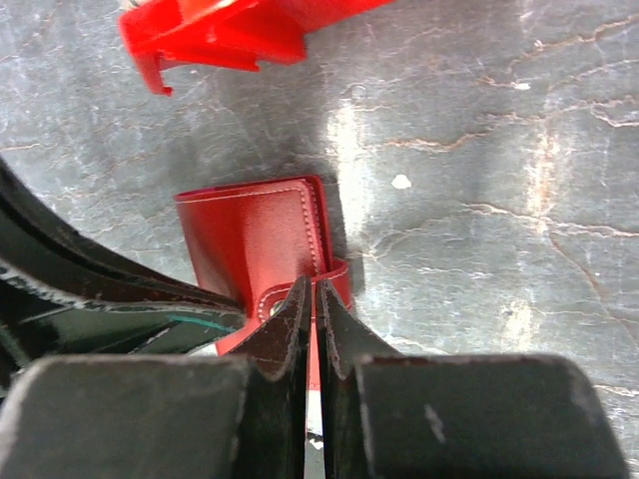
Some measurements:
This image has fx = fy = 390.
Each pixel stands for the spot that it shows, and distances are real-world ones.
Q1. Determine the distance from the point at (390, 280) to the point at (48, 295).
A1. About 13.2cm, straight-line.

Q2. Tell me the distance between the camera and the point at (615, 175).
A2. Roughly 13.8cm.

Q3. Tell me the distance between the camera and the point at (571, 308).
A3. 15.6cm or so.

